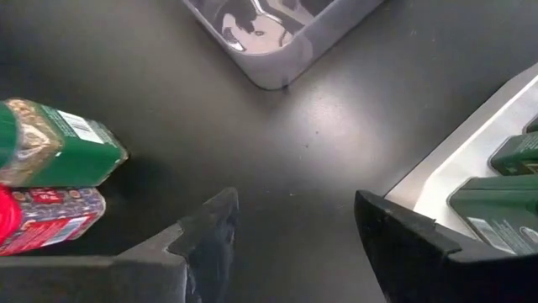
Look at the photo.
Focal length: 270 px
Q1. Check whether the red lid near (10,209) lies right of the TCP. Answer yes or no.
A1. No.

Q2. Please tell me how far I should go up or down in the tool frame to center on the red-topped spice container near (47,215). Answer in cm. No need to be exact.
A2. 5 down

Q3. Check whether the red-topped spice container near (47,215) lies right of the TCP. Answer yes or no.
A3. No.

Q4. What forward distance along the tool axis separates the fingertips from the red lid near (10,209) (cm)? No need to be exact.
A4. 4

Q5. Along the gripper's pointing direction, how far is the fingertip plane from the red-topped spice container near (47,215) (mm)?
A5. 58

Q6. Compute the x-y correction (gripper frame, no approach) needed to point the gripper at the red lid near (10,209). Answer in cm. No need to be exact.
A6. 17 left, then 3 down

